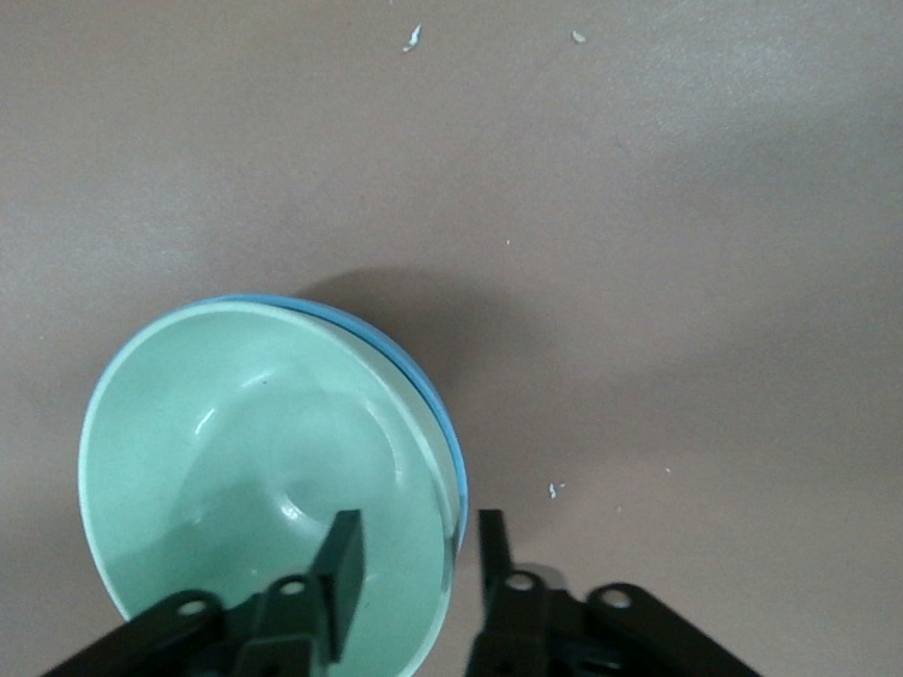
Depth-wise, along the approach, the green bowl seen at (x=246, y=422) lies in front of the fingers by 42 mm.
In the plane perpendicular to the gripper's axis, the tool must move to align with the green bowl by 66 mm left and 25 mm up.
